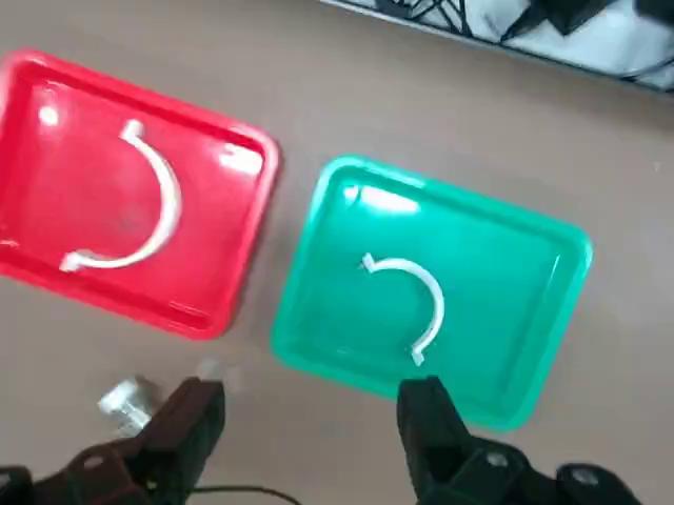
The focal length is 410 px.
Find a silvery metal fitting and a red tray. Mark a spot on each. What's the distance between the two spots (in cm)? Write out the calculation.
Silvery metal fitting: at (130, 404), depth ~ 48.7 cm
Red tray: at (216, 296), depth ~ 51.1 cm
Difference in the image plane ~ 16.2 cm
Depth difference = 51.1 - 48.7 = 2.4 cm
Total distance = sqrt(difference in the image plane**2 + depth difference**2) = sqrt(16.2**2 + 2.4**2) = 16.4 cm
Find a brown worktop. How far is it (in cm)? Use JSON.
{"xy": [317, 105], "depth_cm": 48.3}
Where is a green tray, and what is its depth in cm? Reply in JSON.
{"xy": [506, 359], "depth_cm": 51.5}
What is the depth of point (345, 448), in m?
0.53
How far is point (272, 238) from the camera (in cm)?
50.3
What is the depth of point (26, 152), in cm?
49.4
